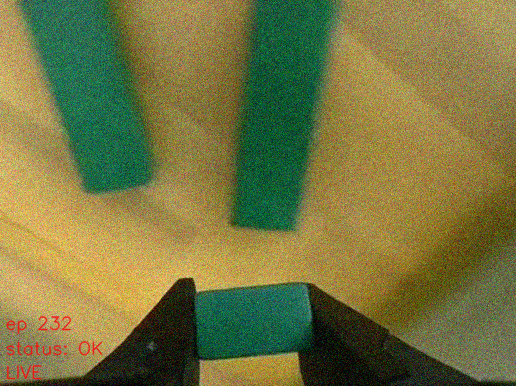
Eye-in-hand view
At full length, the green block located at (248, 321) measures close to 0.024 m.
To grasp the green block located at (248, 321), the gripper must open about 0.014 m.
